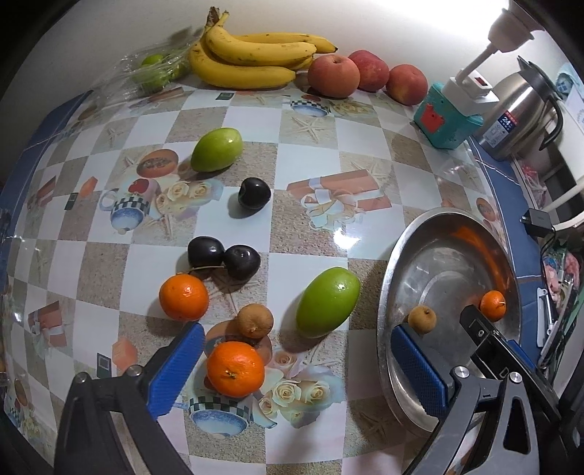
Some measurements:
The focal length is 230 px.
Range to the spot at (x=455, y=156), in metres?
0.271
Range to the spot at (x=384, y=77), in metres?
0.251
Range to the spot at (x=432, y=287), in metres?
0.195
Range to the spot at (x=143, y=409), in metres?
0.046
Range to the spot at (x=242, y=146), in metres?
0.189
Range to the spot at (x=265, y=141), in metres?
0.217
